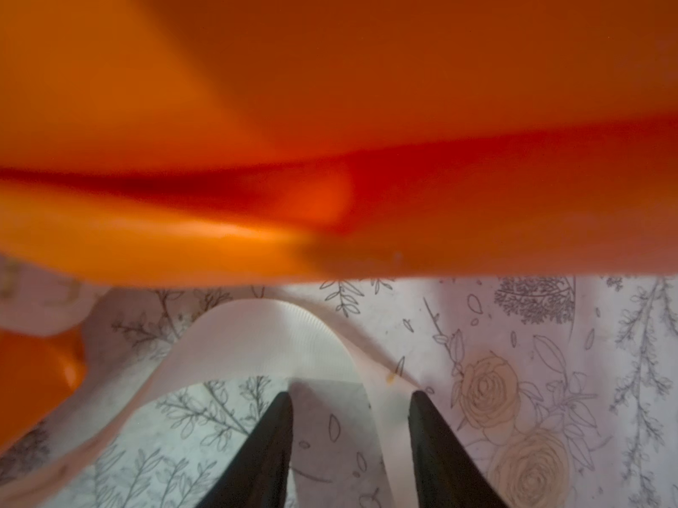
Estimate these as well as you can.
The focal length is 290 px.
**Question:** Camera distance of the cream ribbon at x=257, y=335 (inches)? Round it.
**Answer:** approx. 4 in

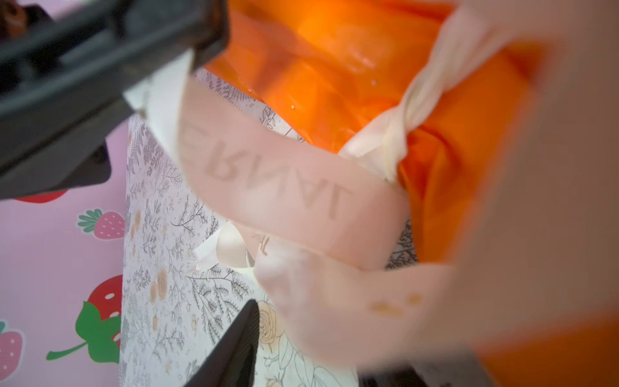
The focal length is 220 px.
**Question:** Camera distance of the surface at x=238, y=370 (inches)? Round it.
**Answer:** approx. 3 in

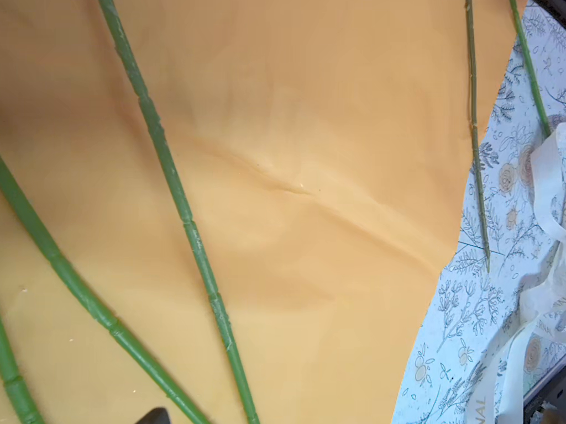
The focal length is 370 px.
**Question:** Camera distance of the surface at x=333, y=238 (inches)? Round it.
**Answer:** approx. 9 in

